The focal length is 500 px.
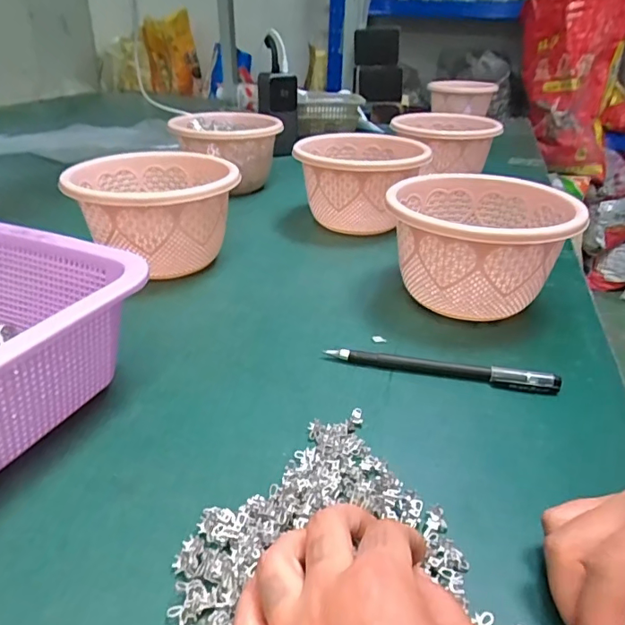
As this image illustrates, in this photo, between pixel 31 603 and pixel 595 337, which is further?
pixel 595 337

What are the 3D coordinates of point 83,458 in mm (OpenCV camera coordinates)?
(-124, 79, 270)

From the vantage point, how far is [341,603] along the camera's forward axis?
14.4 cm

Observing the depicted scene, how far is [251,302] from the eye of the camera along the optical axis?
42.0 cm

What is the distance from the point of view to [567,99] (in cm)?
214.5

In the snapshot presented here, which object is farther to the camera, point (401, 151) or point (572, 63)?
point (572, 63)

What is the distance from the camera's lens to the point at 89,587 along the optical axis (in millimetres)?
207

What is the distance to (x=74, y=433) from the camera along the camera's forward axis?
0.285 metres

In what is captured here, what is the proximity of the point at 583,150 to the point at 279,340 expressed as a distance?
7.088 ft

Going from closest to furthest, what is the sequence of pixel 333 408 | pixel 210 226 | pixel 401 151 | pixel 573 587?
pixel 573 587, pixel 333 408, pixel 210 226, pixel 401 151

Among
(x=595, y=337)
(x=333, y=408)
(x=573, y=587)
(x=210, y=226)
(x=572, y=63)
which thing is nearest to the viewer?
(x=573, y=587)

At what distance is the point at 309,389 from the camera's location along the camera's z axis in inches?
12.85

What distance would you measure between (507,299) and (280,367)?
17.7 cm

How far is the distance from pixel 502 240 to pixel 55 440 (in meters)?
0.299

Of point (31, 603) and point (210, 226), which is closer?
point (31, 603)

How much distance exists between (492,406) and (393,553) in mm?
172

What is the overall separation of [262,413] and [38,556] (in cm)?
13.2

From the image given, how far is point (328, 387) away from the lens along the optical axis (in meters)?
0.327

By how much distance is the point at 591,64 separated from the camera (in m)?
2.179

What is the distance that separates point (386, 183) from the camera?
0.504m

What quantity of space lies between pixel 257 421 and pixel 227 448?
2.8 centimetres

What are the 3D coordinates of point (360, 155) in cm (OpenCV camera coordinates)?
(5.8, -19.1, 60.9)

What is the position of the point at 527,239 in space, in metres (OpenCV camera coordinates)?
(0.142, -0.048, 0.329)
